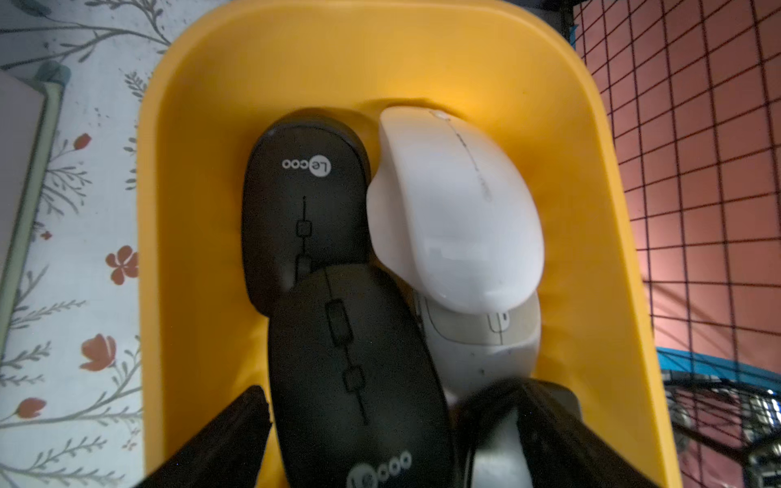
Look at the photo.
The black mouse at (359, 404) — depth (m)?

0.085 metres.

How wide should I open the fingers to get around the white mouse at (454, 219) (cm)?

7.1 centimetres.

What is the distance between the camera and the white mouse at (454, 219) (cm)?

9.7 centimetres.

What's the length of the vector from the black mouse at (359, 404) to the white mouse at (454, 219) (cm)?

6.5 centimetres.

